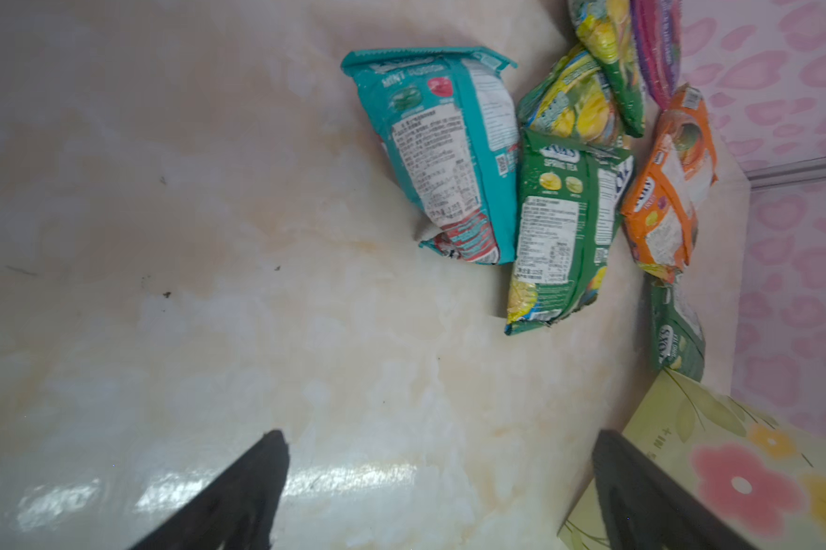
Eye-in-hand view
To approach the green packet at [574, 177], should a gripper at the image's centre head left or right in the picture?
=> Right.
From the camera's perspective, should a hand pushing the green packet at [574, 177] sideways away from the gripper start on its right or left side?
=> Left.
